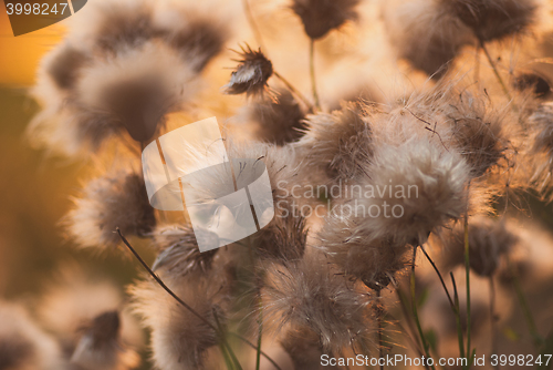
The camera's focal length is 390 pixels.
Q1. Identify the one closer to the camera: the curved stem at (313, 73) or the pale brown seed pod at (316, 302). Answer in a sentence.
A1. It's the pale brown seed pod.

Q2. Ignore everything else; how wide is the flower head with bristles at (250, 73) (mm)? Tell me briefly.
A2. Somewhere near 11 millimetres.

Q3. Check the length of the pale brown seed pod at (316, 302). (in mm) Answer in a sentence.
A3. That's around 22 millimetres.

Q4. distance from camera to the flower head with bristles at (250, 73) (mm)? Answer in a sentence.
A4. It's 85 millimetres away.

